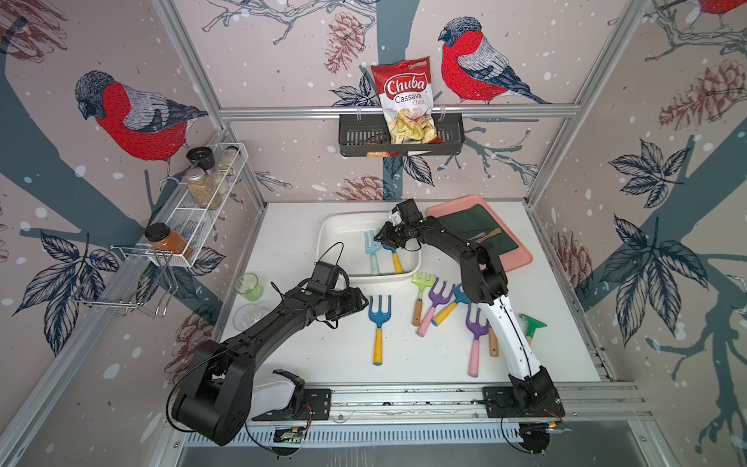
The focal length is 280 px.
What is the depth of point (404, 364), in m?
0.815
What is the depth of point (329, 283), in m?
0.707
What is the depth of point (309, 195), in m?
1.253
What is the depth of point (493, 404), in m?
0.738
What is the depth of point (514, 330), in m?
0.664
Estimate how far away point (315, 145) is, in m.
1.080
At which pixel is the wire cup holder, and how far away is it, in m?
(129, 280), 0.589 m
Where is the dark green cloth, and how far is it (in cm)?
(476, 217), 116.4 cm
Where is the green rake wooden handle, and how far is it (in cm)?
(422, 282), 97.7 cm
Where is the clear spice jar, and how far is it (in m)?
(228, 160), 0.866 m
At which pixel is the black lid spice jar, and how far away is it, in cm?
(202, 157), 74.5 cm
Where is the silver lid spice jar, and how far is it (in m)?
(202, 188), 0.728 m
